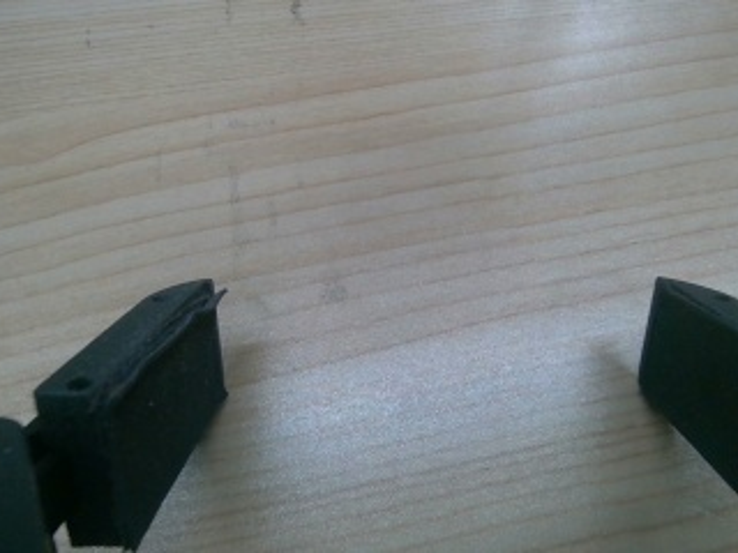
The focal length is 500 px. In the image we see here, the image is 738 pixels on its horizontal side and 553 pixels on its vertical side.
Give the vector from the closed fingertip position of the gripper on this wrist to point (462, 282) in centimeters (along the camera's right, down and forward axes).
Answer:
(0.9, -0.5, 0.2)

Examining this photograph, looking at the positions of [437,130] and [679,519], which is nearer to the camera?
[679,519]

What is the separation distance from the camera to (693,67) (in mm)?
141

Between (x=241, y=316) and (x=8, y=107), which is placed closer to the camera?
(x=241, y=316)

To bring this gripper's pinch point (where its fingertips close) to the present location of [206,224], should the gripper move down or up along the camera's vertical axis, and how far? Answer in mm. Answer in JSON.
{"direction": "up", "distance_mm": 19}

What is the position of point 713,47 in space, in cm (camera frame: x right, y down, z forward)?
(10.2, -6.8, 14.4)

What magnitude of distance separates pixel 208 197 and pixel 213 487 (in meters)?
0.068

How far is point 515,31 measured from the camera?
0.491 feet

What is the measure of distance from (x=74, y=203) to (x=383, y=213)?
7.8 cm

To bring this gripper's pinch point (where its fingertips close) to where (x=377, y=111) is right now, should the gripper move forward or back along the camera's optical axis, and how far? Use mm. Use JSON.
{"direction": "forward", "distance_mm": 25}

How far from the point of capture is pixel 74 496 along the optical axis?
2.36 inches

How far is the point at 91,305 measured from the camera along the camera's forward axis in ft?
0.374

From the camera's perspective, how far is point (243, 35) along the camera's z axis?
0.499 ft

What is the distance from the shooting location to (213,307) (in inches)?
3.28

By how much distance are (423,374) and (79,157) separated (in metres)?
0.106

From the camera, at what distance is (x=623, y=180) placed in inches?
4.94

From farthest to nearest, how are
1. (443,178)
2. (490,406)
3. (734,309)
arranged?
(443,178) > (490,406) > (734,309)

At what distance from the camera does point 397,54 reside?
147 millimetres

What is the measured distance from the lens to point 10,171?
13.1 centimetres

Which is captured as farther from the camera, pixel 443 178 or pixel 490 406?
pixel 443 178

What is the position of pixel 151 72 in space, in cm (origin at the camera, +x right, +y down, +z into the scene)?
(-6.4, -6.0, 14.6)

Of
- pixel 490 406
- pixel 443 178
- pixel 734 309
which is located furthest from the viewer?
pixel 443 178

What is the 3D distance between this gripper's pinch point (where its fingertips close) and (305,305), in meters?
0.027

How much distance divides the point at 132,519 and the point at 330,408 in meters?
0.045

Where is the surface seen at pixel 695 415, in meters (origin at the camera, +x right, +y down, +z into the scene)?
(0.052, 0.022, 0.078)

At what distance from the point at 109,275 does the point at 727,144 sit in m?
0.160

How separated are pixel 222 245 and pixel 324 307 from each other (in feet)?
0.098
